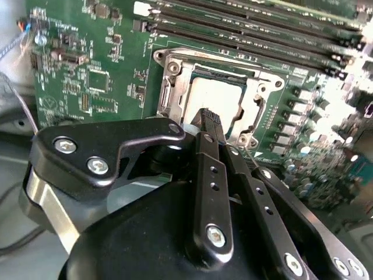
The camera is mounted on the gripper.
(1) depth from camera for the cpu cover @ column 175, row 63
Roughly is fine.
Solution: Roughly 17 cm.
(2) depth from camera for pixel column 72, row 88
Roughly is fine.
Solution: Roughly 18 cm.
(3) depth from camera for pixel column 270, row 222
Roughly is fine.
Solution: Roughly 8 cm.
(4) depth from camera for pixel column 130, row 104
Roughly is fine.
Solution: Roughly 19 cm.
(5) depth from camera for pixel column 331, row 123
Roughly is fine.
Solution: Roughly 19 cm.
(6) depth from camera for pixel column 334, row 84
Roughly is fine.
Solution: Roughly 18 cm.
